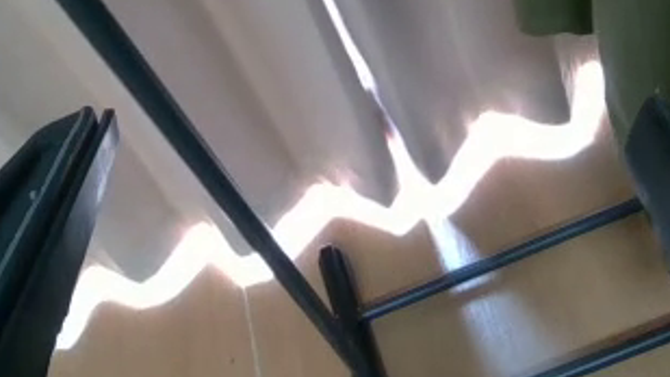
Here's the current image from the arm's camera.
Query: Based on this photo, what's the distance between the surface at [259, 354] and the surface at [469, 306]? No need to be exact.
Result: 30 cm
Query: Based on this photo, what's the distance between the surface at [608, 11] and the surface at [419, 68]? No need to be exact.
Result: 42 cm
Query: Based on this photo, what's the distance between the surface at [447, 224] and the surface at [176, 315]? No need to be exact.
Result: 43 cm
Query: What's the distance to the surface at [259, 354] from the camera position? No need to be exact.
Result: 99 cm
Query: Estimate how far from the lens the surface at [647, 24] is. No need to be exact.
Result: 42 cm
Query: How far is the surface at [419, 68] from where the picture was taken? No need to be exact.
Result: 86 cm
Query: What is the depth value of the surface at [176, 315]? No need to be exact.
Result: 107 cm
